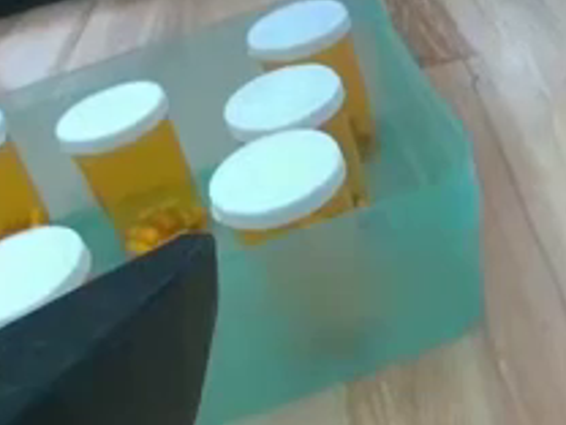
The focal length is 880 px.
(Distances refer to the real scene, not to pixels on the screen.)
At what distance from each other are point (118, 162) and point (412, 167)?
0.400 feet

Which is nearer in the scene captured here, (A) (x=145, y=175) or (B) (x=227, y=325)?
(B) (x=227, y=325)

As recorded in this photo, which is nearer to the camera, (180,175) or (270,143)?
(270,143)

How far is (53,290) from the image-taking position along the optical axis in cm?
26.9

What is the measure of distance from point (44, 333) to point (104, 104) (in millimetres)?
293

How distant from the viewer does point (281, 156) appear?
0.938ft

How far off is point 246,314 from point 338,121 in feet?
0.278

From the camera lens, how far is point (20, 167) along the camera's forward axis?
0.386m

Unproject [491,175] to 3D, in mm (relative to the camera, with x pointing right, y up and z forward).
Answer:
(87, 15, 362)

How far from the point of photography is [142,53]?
400 mm

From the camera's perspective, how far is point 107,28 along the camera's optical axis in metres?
0.655

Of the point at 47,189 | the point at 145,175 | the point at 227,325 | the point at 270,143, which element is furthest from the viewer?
the point at 47,189

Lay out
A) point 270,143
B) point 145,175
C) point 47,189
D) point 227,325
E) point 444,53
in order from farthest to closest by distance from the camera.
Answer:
1. point 444,53
2. point 47,189
3. point 145,175
4. point 270,143
5. point 227,325

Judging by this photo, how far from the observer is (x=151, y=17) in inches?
25.32

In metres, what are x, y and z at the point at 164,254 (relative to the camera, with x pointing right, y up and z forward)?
(-0.013, -0.004, 0.101)

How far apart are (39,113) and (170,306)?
0.327 m

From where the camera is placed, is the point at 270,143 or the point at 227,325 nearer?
the point at 227,325

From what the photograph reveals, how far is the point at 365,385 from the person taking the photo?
29.5cm

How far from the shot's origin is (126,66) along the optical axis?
0.401 metres

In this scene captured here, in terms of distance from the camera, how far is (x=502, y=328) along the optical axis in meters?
0.295

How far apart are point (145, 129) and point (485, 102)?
16.1 cm

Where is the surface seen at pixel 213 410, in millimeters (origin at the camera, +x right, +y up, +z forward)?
(-21, -62, 296)
